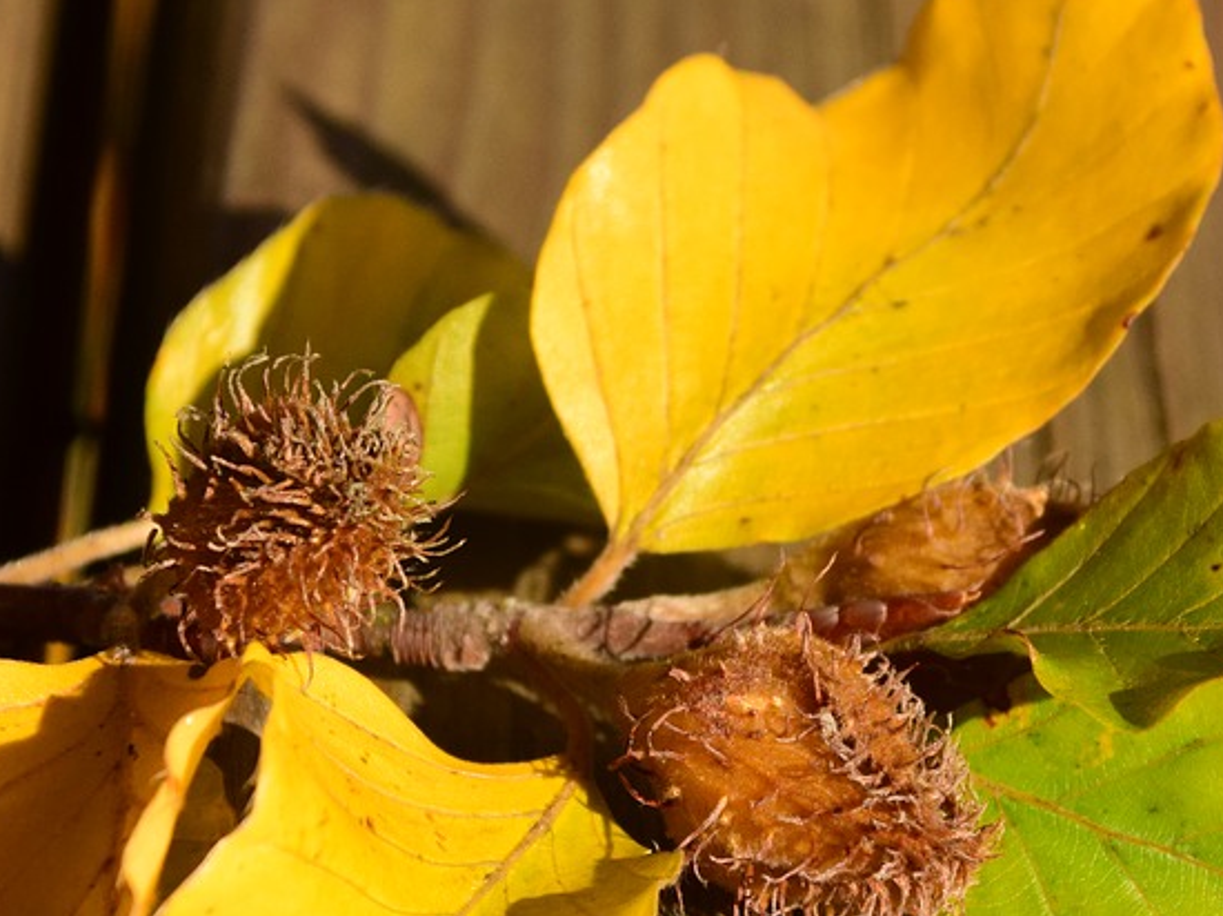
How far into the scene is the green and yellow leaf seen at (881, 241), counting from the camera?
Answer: Its depth is about 22.7 cm.
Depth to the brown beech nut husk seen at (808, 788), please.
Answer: It's about 20.1 cm away.
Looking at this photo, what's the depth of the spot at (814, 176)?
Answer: About 22.7 cm.
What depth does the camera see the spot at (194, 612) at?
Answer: Roughly 20.4 cm from the viewpoint.
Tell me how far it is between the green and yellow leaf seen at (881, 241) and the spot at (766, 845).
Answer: About 4.6 cm apart.
